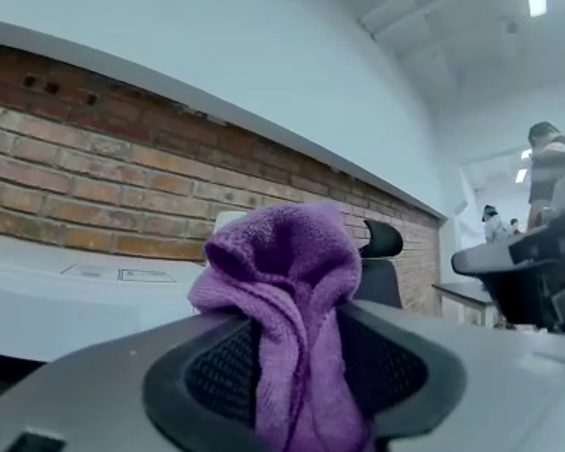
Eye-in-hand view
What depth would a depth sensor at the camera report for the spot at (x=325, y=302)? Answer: 10.3cm
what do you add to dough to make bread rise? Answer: yeast
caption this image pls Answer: A wide-angle gripper camera view shows a crumpled purple cloth held between dark jaws in a bright room with a brick wall.
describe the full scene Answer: A bunched-up purple towel hangs in the gripper above a pale surface, with a black chair headrest behind it. A brick wall topped by a white section runs along the left and back. On the right there are people, a dark piece of equipment or furniture, and a table farther back under a white ceiling.
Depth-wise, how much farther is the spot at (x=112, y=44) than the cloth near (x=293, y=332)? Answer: 24.1cm
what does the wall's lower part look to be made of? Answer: brick
